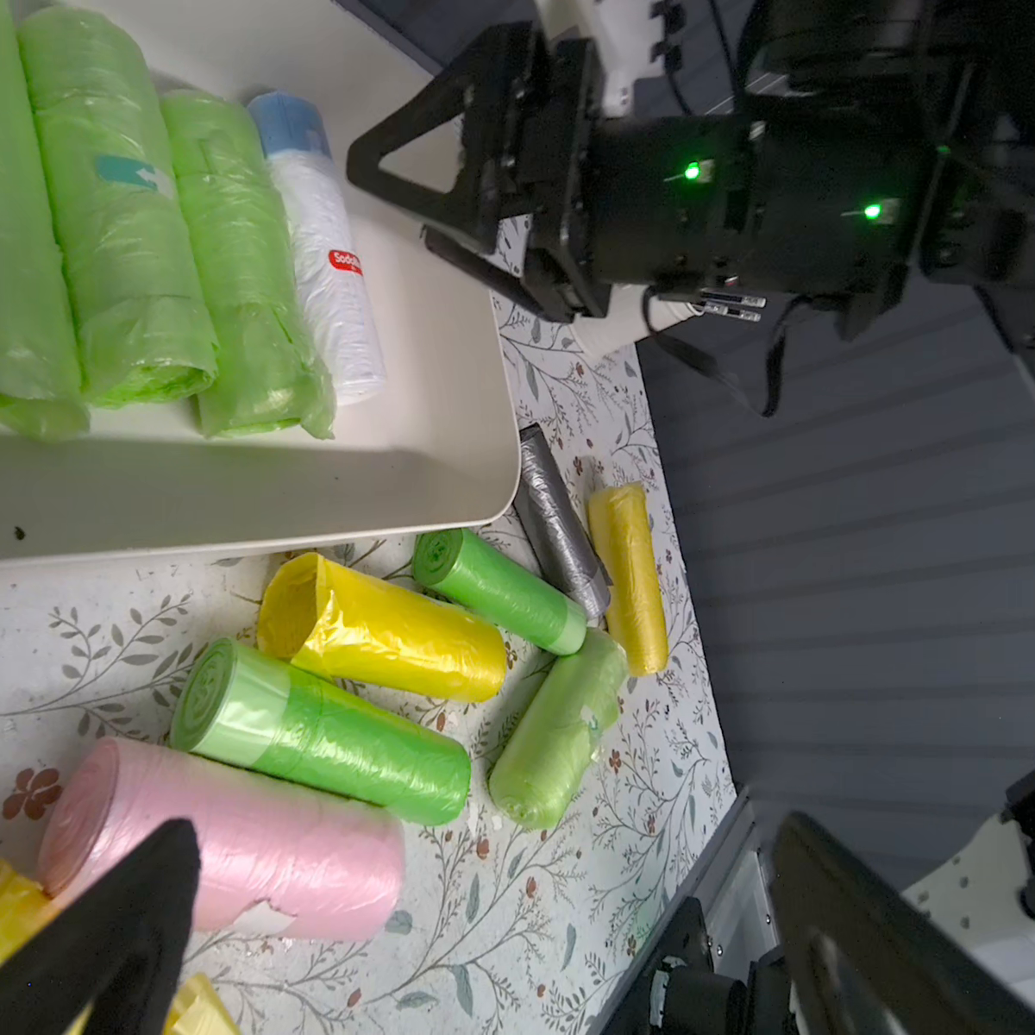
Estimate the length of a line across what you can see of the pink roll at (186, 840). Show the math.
Physical span ≈ 13.4 cm
Opposite edges: (55, 810), (399, 890)
Apparent span = √((399 − 55)² + (890 − 810)²) = 353 px
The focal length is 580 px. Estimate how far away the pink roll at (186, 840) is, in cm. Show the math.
Distance from the camera = focal length × physical span ÷ apparent span = 580 × 13.4 ÷ 353 = 22.0 cm
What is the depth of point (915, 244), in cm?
17.7
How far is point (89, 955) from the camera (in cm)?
6.9
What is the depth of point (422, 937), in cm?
31.3
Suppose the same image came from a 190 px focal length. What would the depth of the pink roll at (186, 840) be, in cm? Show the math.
Distance from the camera = focal length × physical span ÷ apparent span = 190 × 13.4 ÷ 353 = 7.2 cm
